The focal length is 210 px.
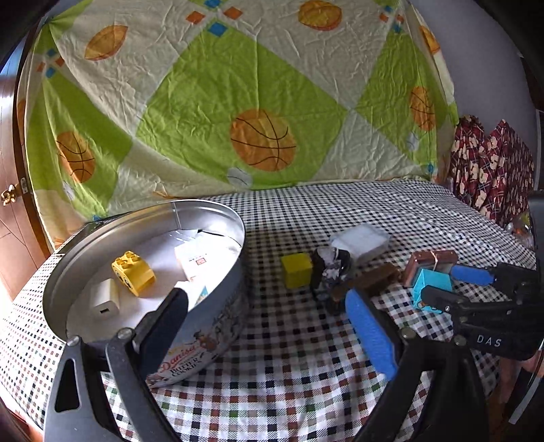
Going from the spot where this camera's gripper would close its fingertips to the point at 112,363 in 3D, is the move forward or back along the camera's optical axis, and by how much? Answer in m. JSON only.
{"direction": "back", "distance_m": 0.084}

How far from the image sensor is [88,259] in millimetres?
231

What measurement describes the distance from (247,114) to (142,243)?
34.8 centimetres

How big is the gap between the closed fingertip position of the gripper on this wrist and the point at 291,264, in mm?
97

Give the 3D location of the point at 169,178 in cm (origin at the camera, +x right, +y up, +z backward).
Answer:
(-24.4, 13.7, -47.2)

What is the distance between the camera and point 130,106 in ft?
1.13

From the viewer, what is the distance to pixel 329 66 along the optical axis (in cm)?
37.8

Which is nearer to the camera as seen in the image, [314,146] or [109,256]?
[109,256]

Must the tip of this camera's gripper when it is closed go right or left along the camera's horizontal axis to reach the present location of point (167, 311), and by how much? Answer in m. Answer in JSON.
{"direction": "left", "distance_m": 0.045}

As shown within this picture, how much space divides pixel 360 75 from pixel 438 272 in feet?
1.71

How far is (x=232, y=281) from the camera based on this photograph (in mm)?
150

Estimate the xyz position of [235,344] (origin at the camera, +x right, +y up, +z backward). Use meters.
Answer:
(-0.027, -0.098, -0.163)

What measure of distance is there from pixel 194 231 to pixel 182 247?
0.257 ft

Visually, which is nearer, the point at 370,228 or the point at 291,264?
the point at 291,264

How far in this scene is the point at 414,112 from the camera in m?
0.45

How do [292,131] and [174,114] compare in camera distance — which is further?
[292,131]

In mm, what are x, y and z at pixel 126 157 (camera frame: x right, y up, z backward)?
(-350, 190, -414)

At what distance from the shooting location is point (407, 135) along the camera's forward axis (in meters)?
0.49

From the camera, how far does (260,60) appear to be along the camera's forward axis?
1.164 ft

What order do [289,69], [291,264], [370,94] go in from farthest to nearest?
1. [370,94]
2. [289,69]
3. [291,264]

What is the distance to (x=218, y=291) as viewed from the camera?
13.5 centimetres

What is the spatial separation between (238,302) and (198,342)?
4.9 cm

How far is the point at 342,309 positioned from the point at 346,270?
0.04 m

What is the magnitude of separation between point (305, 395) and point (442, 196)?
647 mm

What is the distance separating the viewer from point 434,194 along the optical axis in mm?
457

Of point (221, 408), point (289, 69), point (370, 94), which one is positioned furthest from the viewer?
point (370, 94)

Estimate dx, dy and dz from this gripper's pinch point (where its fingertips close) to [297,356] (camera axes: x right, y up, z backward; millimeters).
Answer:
(26, -67, -17)
